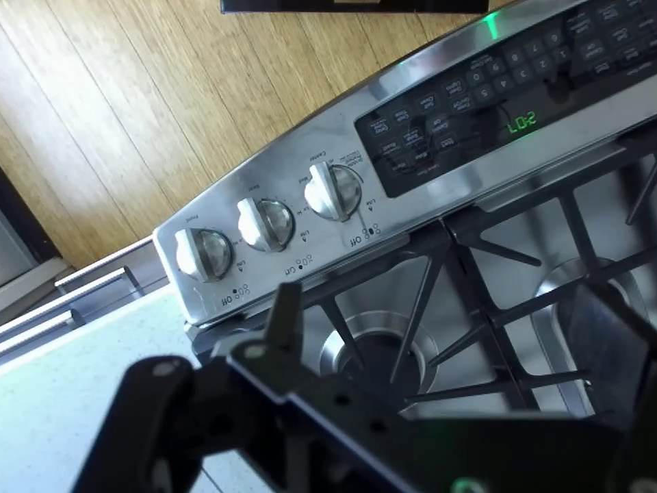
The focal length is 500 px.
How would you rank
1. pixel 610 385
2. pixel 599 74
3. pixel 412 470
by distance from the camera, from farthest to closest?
pixel 599 74, pixel 610 385, pixel 412 470

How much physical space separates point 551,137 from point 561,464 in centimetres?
42.2

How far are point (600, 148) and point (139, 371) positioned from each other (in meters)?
0.460

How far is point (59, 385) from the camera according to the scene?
1.827ft

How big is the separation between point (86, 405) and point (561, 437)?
0.581 m

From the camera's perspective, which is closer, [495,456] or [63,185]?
[495,456]

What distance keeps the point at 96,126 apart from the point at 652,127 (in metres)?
1.292

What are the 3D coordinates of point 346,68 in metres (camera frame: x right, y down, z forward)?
(0.046, -0.453, 1.276)

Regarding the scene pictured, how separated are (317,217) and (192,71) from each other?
98.6 cm

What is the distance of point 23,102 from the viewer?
1338mm

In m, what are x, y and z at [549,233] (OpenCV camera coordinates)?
(0.210, -0.013, 0.474)

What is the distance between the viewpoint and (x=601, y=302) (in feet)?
0.464

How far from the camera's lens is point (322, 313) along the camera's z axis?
49.9 centimetres

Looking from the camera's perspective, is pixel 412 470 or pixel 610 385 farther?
pixel 610 385

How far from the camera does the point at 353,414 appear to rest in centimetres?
8.9

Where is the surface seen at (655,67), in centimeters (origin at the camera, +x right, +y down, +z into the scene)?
(28.8, -15.8, 43.6)

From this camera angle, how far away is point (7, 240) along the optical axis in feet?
4.579

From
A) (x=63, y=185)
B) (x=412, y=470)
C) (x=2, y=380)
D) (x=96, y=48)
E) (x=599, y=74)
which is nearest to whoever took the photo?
(x=412, y=470)

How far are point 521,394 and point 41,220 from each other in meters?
1.372

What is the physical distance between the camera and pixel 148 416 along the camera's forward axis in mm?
95

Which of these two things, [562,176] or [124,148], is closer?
[562,176]

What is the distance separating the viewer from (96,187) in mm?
1390

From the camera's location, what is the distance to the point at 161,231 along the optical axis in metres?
0.489
